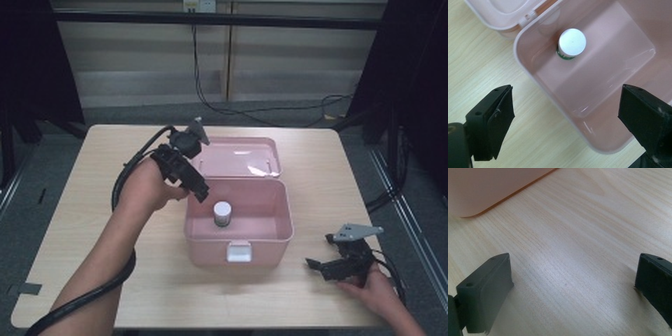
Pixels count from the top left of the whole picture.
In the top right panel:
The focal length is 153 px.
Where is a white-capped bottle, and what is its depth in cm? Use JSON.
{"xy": [572, 43], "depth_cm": 22.3}
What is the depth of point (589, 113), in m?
0.28
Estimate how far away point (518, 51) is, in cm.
16.0
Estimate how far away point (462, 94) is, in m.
0.27
